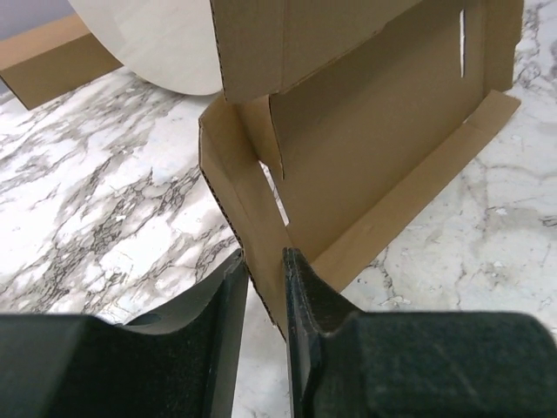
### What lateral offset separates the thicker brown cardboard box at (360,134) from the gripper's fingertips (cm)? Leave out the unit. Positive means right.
6

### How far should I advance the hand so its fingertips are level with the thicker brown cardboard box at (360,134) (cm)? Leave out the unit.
8

